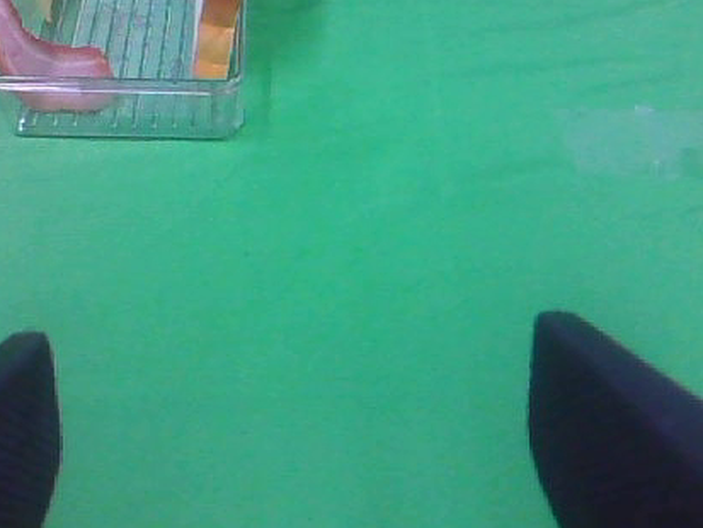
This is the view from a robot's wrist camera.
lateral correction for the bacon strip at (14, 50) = left
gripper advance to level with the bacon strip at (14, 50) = 34.1 centimetres
